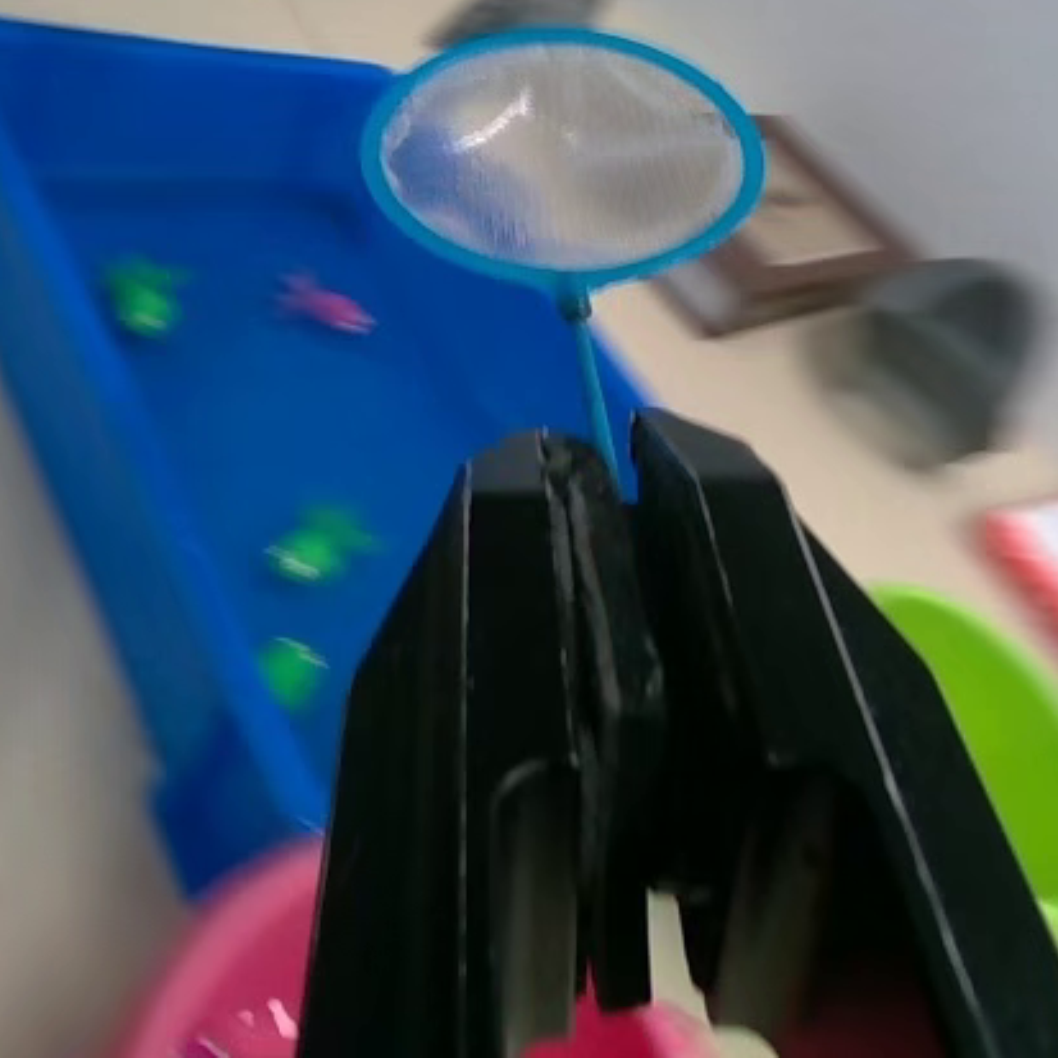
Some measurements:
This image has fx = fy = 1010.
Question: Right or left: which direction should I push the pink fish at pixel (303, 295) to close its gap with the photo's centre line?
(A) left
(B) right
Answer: B

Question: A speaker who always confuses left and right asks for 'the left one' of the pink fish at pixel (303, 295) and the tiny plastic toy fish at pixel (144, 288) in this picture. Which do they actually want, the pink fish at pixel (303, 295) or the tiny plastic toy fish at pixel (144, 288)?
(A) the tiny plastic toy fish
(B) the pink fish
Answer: B

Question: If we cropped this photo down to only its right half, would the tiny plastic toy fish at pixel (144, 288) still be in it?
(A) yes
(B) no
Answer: B

